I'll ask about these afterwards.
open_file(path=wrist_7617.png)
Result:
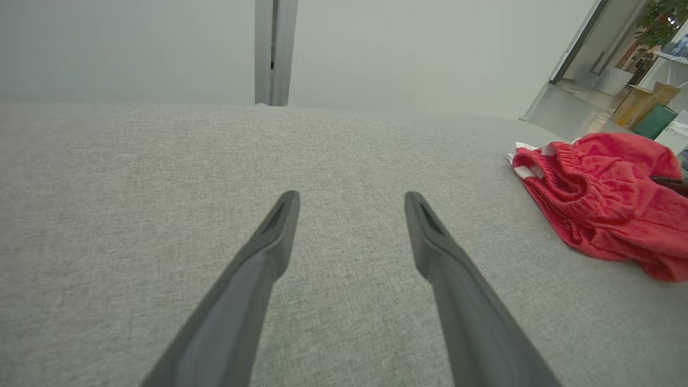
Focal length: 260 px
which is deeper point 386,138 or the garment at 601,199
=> point 386,138
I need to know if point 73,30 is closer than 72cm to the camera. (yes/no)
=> Yes.
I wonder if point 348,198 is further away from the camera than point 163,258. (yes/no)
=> Yes.
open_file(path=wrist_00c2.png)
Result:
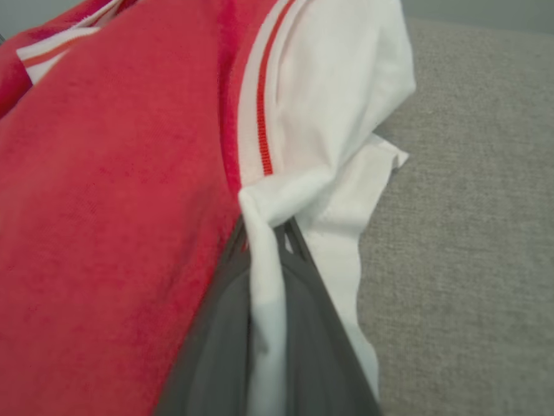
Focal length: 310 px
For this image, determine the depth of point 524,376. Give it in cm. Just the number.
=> 8.4
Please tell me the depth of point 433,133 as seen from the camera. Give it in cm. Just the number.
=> 12.1
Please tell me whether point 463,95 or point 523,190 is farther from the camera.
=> point 463,95
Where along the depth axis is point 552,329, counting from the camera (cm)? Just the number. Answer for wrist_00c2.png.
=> 8.9
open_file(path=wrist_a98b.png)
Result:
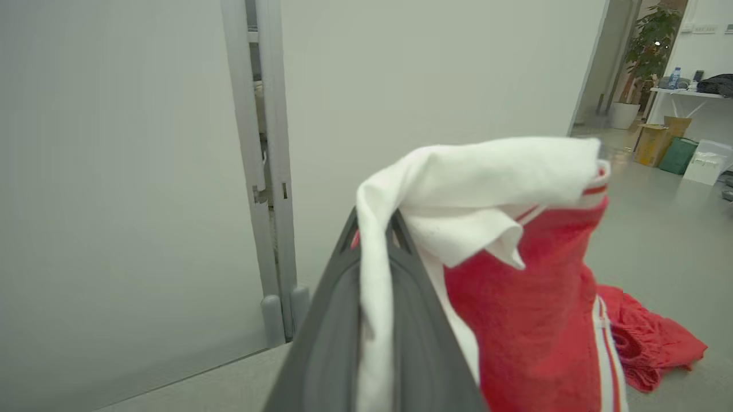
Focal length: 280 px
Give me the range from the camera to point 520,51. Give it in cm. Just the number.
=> 70.9
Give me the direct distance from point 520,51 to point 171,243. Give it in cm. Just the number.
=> 90.4
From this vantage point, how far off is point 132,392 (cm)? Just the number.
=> 54.6
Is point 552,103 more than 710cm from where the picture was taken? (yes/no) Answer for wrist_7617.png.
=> No.
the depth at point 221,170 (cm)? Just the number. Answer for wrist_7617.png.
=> 19.3
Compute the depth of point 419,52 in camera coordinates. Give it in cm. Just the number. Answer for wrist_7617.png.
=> 67.5
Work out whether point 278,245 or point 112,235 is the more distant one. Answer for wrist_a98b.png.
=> point 278,245
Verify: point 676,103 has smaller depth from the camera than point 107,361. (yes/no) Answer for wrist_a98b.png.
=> No.
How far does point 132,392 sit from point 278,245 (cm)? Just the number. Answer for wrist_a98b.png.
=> 43.1
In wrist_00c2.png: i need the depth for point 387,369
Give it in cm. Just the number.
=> 8.7
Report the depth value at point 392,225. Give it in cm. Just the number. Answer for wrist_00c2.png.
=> 10.5
